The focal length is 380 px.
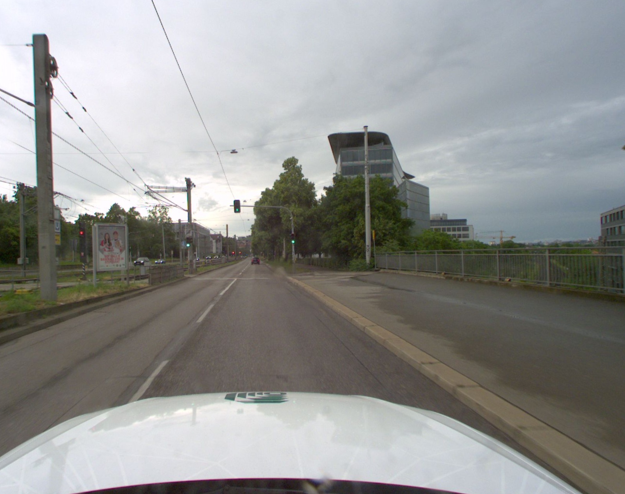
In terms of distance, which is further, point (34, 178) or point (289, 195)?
point (289, 195)

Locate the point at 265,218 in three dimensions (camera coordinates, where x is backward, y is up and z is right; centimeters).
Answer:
(-3786, 279, -498)

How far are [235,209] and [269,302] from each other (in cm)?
1998

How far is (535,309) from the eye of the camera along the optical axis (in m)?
9.65

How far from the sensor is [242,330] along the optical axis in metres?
7.45

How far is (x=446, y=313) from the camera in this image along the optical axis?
8.93 meters

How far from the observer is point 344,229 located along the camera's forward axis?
32761 millimetres

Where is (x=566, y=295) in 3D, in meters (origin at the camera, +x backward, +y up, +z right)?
(-11.89, -1.34, 6.92)

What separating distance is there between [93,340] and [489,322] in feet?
24.5

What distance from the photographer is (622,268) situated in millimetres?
10807

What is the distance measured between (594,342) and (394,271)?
1898cm

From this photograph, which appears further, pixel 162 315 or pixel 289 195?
pixel 289 195

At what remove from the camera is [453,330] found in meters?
6.98

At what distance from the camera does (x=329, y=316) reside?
9.01m

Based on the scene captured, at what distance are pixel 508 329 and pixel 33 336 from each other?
879cm

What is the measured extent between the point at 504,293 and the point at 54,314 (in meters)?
12.8

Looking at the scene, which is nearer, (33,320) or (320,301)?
(33,320)

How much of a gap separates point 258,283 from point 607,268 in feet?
45.4

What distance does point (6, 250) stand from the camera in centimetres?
3994

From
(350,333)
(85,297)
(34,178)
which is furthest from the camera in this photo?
(85,297)

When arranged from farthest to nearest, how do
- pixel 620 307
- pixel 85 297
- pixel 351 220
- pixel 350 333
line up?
pixel 351 220 > pixel 85 297 > pixel 620 307 > pixel 350 333

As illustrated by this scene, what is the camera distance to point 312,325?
26.0ft

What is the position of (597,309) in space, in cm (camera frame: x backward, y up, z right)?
(-944, -135, 608)
